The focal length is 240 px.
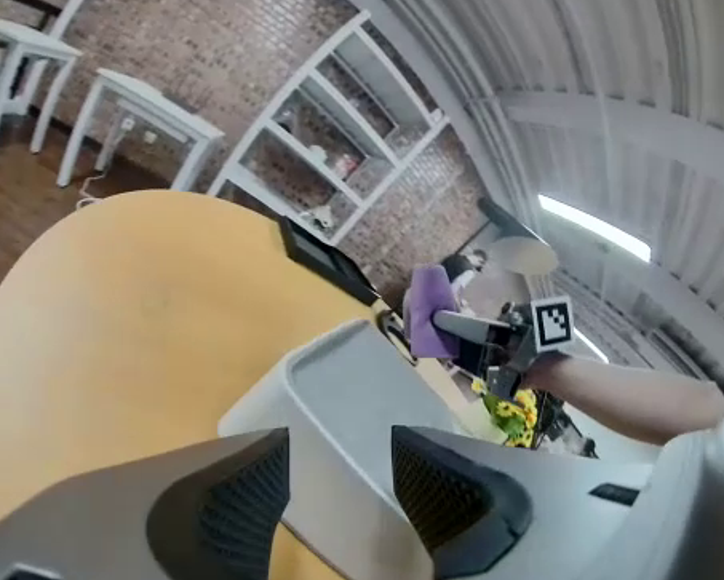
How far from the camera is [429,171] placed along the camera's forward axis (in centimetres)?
258.2

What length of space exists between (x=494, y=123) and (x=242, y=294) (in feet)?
9.57

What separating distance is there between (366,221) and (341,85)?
4.533 feet

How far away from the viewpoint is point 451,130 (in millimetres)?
2393

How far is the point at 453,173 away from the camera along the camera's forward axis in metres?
2.68

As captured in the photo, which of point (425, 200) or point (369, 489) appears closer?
point (369, 489)

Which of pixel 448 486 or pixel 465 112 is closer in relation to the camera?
pixel 448 486

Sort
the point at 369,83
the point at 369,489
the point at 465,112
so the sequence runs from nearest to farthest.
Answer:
the point at 369,489 → the point at 369,83 → the point at 465,112

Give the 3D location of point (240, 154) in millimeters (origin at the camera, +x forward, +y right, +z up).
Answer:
(1339, -764, 886)

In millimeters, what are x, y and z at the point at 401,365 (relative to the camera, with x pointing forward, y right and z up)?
(280, 49, -90)

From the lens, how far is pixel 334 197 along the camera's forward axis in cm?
238.0

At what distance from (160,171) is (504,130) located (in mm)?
3222

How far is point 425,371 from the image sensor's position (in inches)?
25.98

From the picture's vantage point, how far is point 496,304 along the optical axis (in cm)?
433.5

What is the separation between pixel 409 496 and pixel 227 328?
225 mm

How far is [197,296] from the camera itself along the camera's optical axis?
23.0 centimetres

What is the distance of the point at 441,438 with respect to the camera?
0.09m

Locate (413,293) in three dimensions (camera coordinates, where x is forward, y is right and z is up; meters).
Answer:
(0.363, 0.077, -0.004)

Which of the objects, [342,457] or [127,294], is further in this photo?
[127,294]

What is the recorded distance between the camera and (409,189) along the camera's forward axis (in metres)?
2.62

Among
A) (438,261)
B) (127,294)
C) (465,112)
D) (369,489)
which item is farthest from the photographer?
(438,261)

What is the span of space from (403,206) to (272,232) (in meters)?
2.37

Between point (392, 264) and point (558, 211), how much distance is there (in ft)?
6.36
